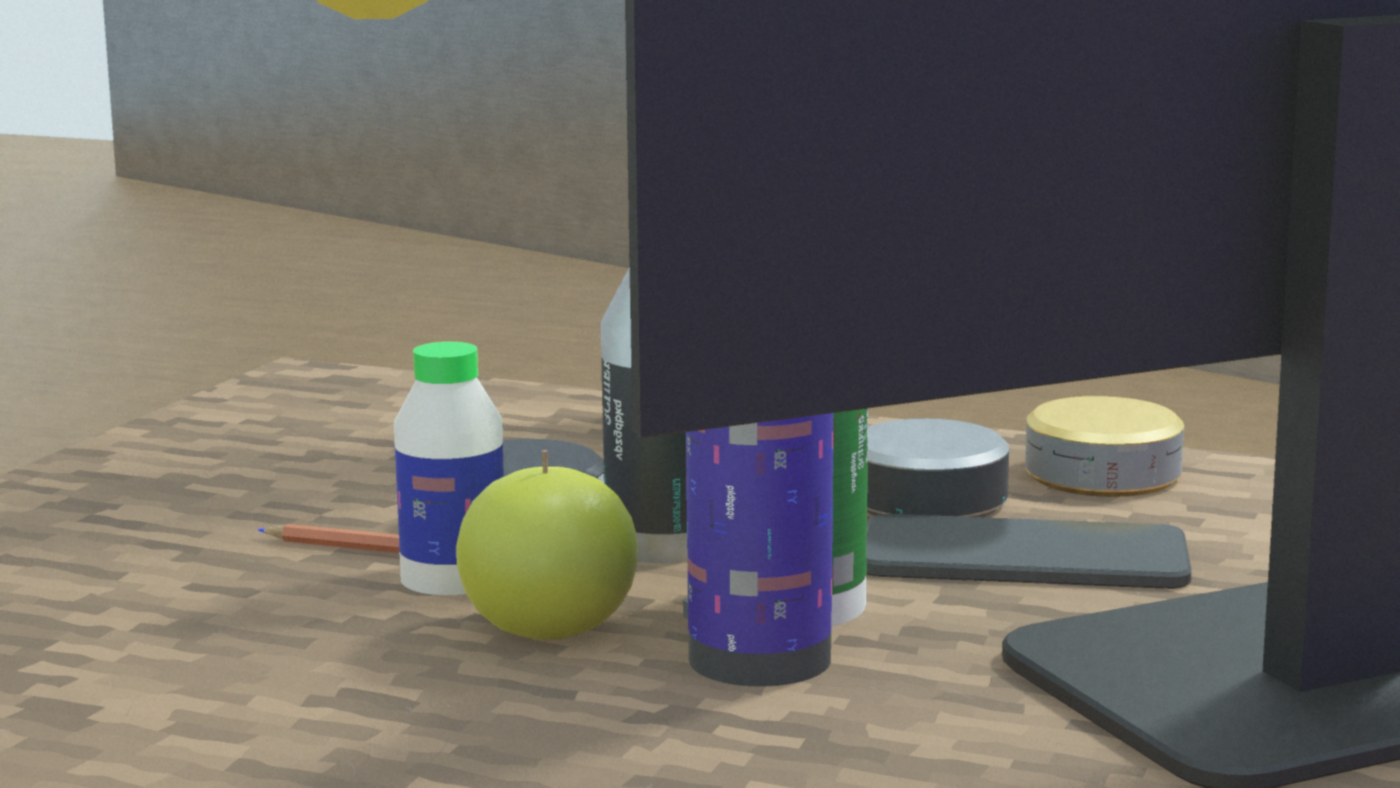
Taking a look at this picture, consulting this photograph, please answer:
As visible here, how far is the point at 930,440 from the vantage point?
119.5cm

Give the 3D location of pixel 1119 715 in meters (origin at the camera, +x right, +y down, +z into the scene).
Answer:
(0.167, 0.128, 0.903)

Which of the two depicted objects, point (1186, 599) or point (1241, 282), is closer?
point (1241, 282)

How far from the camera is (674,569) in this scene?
1106mm

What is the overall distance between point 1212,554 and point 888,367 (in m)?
0.348

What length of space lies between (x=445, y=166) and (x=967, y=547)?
4.220 metres

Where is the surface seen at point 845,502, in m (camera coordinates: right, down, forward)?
(0.065, 0.049, 1.019)

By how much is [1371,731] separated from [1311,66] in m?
0.260

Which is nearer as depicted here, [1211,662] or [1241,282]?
[1241,282]

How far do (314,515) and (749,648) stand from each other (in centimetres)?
32.8

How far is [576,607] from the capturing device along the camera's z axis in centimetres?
98.6

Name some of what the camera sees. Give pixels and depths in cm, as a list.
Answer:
- bottle [442, 462]: 105.7 cm

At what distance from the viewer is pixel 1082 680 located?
3.081 feet

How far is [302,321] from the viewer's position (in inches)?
174.41

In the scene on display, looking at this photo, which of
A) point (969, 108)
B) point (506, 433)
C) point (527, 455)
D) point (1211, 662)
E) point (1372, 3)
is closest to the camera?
point (969, 108)

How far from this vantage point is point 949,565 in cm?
108.6

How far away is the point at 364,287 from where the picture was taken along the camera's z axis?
4.727m

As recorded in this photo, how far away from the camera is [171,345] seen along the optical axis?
424.8cm
